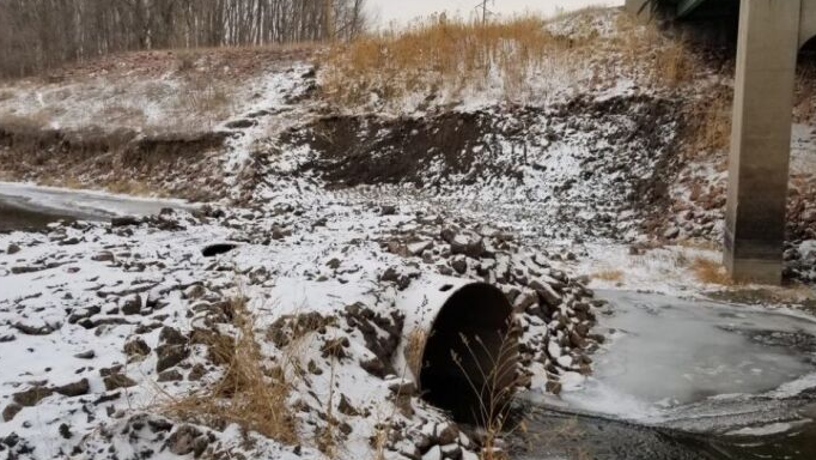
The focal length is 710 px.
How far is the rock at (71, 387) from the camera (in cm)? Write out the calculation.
Opposite edges: (55, 392), (89, 381)
True size ≈ 24.1 cm
Size in the image = √((89 − 55)² + (392 − 381)²) = 36 px
Depth = focal length × true size ÷ size in the image = 710 × 24.1 ÷ 36 = 475.3 cm
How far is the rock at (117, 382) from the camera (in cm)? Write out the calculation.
Opposite edges: (104, 386), (135, 380)
True size ≈ 21.9 cm
Size in the image = √((135 − 104)² + (386 − 380)²) = 32 px
Depth = focal length × true size ÷ size in the image = 710 × 21.9 ÷ 32 = 485.9 cm
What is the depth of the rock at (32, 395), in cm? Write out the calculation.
Opposite edges: (15, 403), (51, 388)
True size ≈ 25.6 cm
Size in the image = √((51 − 15)² + (403 − 388)²) = 39 px
Depth = focal length × true size ÷ size in the image = 710 × 25.6 ÷ 39 = 466.1 cm
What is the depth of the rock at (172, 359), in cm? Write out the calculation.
Opposite edges: (156, 364), (189, 349)
True size ≈ 26.9 cm
Size in the image = √((189 − 156)² + (364 − 349)²) = 36 px
Depth = focal length × true size ÷ size in the image = 710 × 26.9 ÷ 36 = 530.5 cm
